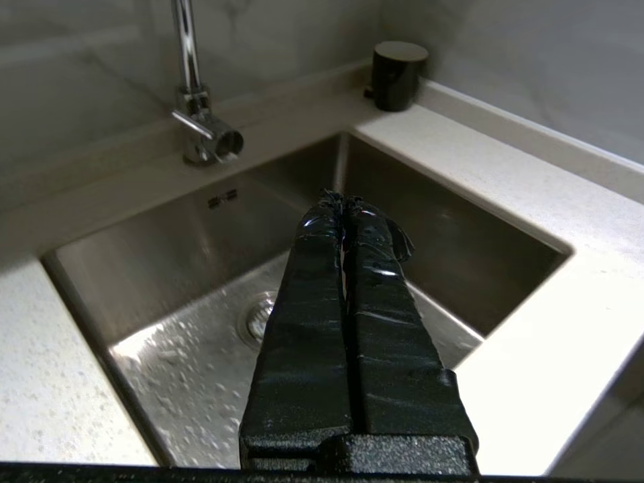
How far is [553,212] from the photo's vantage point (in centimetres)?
59.1

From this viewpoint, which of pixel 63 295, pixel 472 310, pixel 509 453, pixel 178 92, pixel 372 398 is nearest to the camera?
pixel 372 398

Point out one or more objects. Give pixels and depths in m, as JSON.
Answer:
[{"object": "sink", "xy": [188, 241], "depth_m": 0.626}]

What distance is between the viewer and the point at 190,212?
1.989ft

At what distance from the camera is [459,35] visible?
0.72 m

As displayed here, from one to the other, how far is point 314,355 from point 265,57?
0.69 m

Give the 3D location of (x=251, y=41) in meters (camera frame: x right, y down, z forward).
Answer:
(-0.107, -0.304, 0.660)

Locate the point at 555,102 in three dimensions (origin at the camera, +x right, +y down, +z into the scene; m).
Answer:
(0.341, -0.204, 0.659)

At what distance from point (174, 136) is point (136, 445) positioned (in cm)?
44.8

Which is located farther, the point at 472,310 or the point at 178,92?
the point at 472,310

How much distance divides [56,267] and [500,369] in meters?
0.49

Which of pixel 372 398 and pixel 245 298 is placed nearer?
pixel 372 398

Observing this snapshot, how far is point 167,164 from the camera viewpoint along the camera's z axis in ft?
2.05

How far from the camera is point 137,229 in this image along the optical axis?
0.56 metres

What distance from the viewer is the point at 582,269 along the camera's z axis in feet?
1.68

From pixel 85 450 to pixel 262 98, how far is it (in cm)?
56.8

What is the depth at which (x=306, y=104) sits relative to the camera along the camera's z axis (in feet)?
2.55

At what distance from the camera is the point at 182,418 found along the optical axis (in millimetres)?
552
